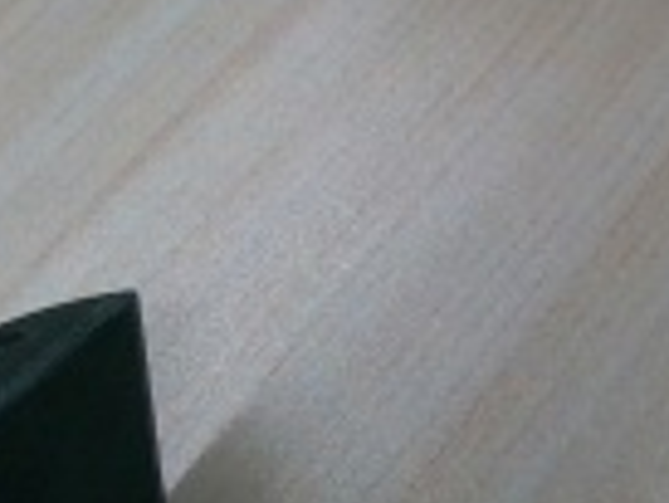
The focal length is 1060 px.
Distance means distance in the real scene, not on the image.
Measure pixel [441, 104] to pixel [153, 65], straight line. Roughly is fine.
I get 0.03 m.
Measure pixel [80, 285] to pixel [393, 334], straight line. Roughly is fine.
I get 0.03 m.
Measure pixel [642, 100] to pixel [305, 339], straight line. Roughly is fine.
I get 0.05 m.
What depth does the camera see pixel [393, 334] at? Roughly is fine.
It's about 0.11 m away.
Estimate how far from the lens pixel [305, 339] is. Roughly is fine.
Roughly 0.11 m from the viewpoint.
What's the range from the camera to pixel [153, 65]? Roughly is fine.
Looks like 0.13 m.
